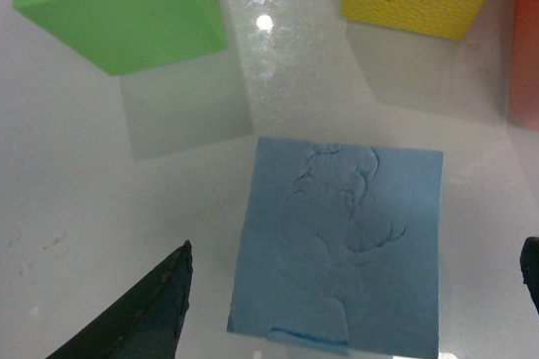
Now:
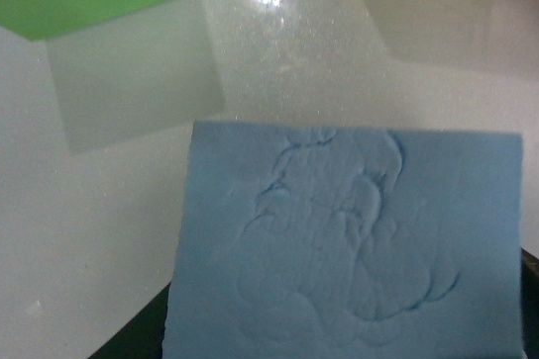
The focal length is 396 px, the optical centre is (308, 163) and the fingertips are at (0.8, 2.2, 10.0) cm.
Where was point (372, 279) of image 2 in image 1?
[358, 229]
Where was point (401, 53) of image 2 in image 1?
[382, 99]
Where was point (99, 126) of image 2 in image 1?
[158, 140]
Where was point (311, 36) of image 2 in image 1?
[319, 83]
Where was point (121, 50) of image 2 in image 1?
[176, 86]
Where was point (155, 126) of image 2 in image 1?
[201, 141]
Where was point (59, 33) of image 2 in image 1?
[132, 71]
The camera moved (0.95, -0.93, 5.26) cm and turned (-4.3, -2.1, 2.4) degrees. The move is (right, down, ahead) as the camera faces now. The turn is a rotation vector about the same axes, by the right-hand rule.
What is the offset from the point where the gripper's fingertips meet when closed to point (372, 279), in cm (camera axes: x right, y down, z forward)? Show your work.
Match in image 1: (358, 229)
Lens distortion: small
Corrected for the turn = (358, 229) rotated by (4.3, 2.1, -2.4) degrees = (374, 197)
Shift in y = 197 - 279 = -82 px
Pixels from centre = 197 - 163 = 34 px
Depth = (focal length * move down - pixels from centre * move ahead) / shift = (396 * (-0.93) - 34 * 5.26) / (-82) = (-368.28 - 178.84) / (-82) = -547.12 / (-82) = 6.7 cm
Right of the camera = (x - centre x) * depth / focal length = (372 - 308) * 6.7 / 396 = 1.1 cm
Down from the camera = (y - centre y) * depth / focal length = (279 - 163) * 6.7 / 396 = 2.0 cm
From the fingertips = (right, down, depth) - fingertips = (1.1, 2.0, 6.7) - (0.8, 2.2, 10.0) = (0.3, -0.2, -3.3) cm
Would the fingertips close on that exact spot? no
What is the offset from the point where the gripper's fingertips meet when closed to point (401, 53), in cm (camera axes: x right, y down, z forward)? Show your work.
Match in image 1: (382, 99)
Lens distortion: small
Corrected for the turn = (382, 99) rotated by (4.3, 2.1, -2.4) degrees = (395, 64)
Shift in y = 64 - 53 = 11 px
Pixels from centre = 64 - 163 = -99 px
Depth = (focal length * move down - pixels from centre * move ahead) / shift = (396 * (-0.93) - (-99) * 5.26) / 11 = (-368.28 - (-520.74)) / 11 = 152.46 / 11 = 13.9 cm
Right of the camera = (x - centre x) * depth / focal length = (401 - 308) * 13.9 / 396 = 3.3 cm
Down from the camera = (y - centre y) * depth / focal length = (53 - 163) * 13.9 / 396 = -3.9 cm
From the fingertips = (right, down, depth) - fingertips = (3.3, -3.9, 13.9) - (0.8, 2.2, 10.0) = (2.5, -6.1, 3.9) cm
Would the fingertips close on that exact spot? no
